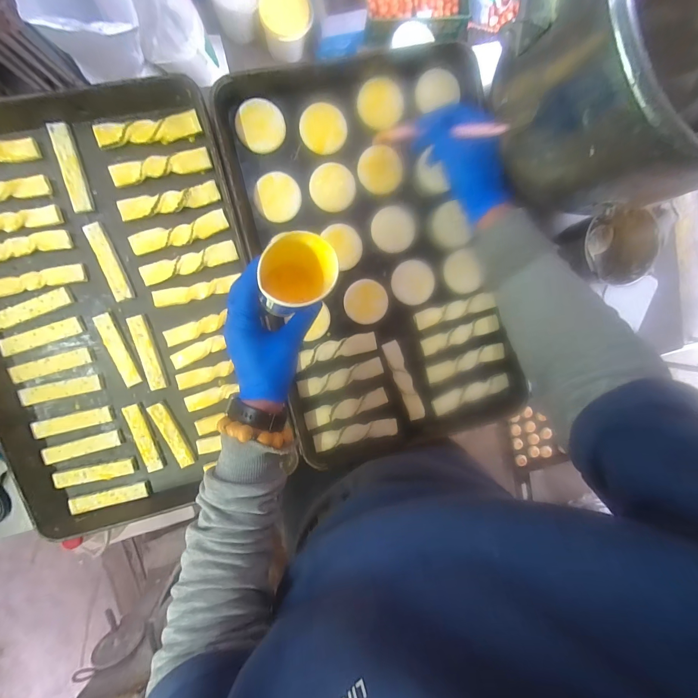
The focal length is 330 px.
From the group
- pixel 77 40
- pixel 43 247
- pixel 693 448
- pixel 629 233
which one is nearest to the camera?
pixel 693 448

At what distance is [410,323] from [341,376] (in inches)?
5.80

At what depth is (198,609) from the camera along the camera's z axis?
286mm

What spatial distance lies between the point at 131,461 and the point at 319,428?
11.73 inches

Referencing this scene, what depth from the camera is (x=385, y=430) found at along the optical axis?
573 millimetres

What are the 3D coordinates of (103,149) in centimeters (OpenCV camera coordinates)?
(-35.0, -28.6, 47.7)

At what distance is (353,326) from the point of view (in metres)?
0.560

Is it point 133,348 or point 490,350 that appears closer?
point 133,348

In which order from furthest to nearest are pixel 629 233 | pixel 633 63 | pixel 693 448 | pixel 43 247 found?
pixel 629 233 → pixel 43 247 → pixel 633 63 → pixel 693 448

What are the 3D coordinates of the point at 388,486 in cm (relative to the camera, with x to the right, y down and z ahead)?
(4.4, 15.3, 37.0)

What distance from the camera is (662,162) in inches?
12.94

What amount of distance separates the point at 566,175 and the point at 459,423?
0.394 meters

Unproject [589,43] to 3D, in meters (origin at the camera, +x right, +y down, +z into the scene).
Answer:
(0.221, -0.281, 0.307)

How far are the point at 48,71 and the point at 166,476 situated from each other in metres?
2.168

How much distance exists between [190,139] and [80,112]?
0.456 feet

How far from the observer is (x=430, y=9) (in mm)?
1726

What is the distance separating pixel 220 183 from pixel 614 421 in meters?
0.539

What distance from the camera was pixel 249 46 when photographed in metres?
1.718

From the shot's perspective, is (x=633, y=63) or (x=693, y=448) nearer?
(x=693, y=448)

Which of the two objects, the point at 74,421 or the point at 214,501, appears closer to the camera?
the point at 214,501

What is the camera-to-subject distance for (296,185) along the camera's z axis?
514 millimetres

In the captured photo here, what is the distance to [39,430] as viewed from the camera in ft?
1.641

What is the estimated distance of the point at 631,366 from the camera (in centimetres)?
31.9
